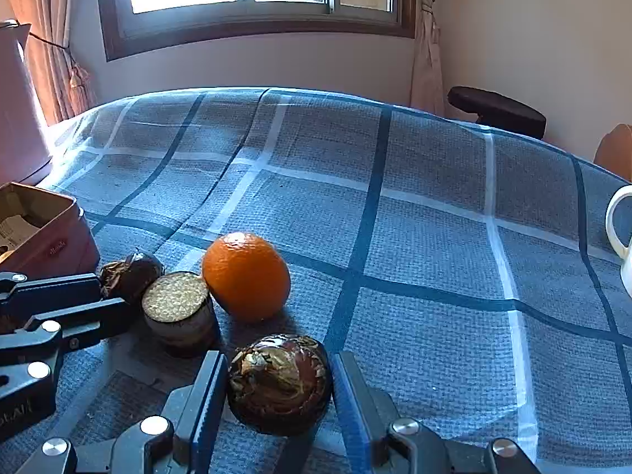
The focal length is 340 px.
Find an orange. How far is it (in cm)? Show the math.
Pixel: (249, 279)
Edges: (218, 238), (274, 313)
Span in pixels = sqrt((274 - 218)^2 + (313 - 238)^2) = 94 px
Real span ≈ 4.6 cm
Distance from the camera = focal length * real span / span in pixels = 340 * 4.6 / 94 = 16.6 cm
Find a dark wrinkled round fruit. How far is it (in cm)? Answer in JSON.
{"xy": [280, 376], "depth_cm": 11.0}
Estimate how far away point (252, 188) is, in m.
0.271
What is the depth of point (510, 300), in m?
0.176
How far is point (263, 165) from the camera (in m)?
0.298
